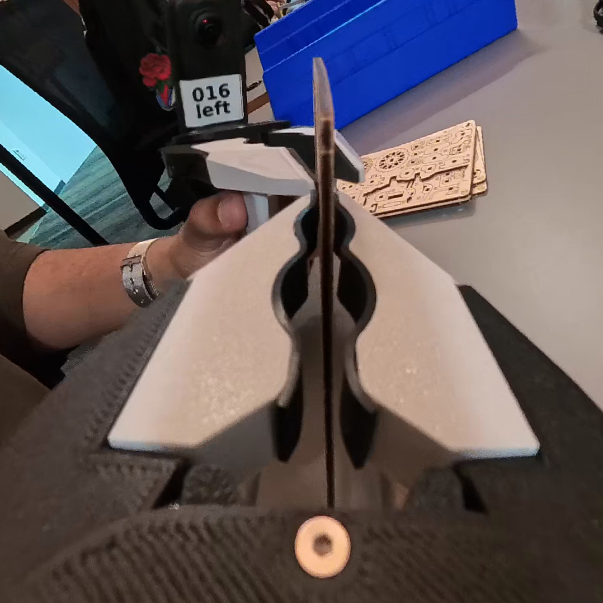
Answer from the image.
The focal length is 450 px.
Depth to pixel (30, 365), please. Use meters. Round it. 0.40 m
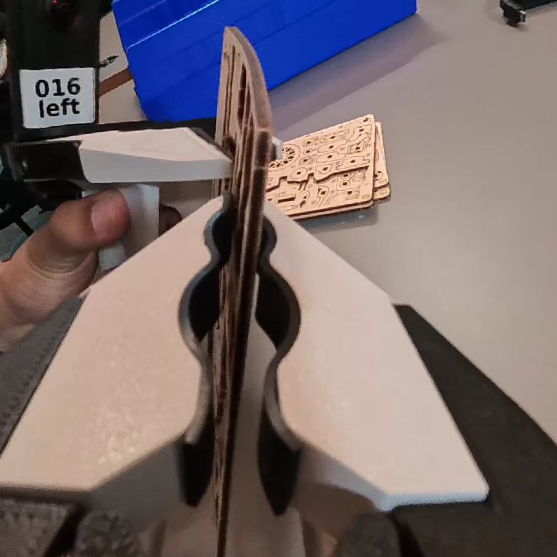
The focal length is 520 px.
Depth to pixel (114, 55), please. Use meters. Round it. 0.76 m
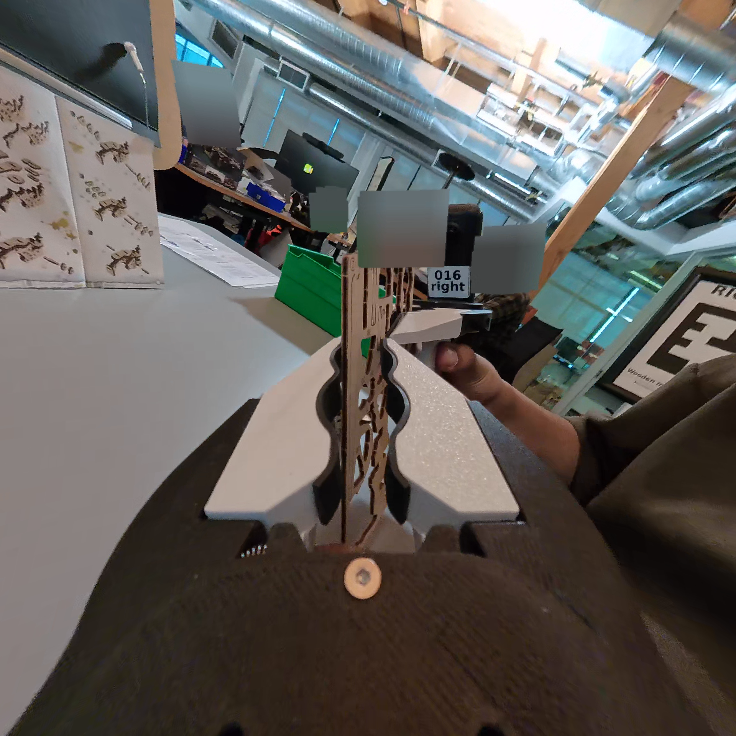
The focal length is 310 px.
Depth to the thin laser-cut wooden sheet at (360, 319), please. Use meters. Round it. 0.13 m
